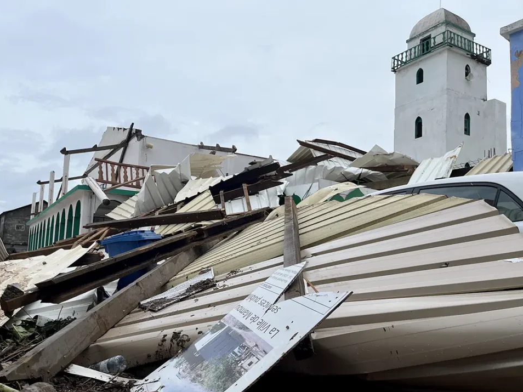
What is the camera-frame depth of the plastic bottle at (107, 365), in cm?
318.0
